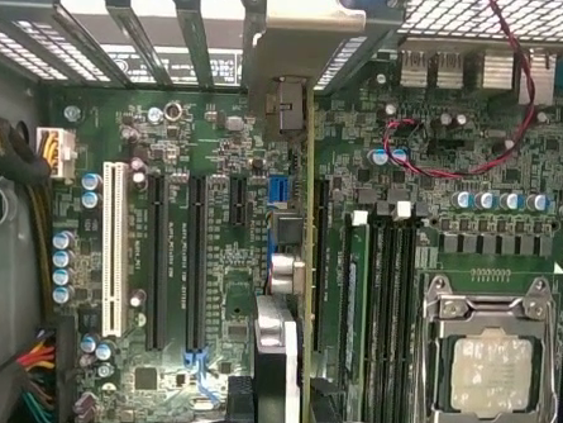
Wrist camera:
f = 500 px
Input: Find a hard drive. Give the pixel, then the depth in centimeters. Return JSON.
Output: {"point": null, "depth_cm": null}
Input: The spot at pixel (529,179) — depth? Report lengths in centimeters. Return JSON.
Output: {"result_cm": 27.1}
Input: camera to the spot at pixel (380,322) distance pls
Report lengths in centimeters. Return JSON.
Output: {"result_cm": 26.4}
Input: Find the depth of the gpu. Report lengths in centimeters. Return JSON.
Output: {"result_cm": 12.5}
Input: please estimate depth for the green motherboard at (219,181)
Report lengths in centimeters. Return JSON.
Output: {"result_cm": 25.6}
